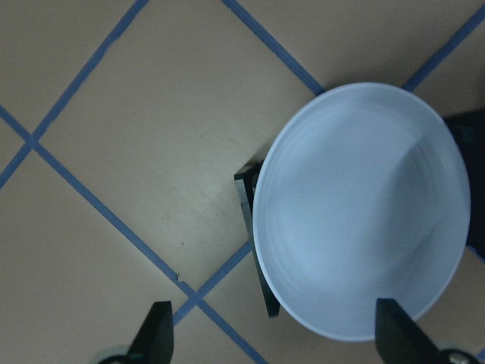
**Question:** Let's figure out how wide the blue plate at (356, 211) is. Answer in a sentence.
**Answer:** The real-world width of the blue plate at (356, 211) is close to 16.7 cm.

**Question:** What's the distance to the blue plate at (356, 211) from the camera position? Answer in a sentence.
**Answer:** The depth at the blue plate at (356, 211) is 30.8 cm.

